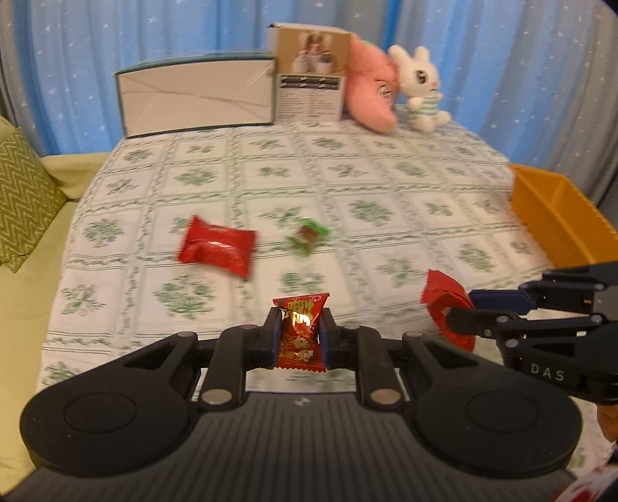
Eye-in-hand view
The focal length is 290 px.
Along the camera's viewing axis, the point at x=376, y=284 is 255mm out.
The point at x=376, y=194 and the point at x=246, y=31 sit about 656mm from each other.
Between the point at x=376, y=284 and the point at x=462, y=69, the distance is 838mm.
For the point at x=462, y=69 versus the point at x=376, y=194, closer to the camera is the point at x=376, y=194.
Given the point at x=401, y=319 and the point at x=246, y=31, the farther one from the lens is the point at x=246, y=31.
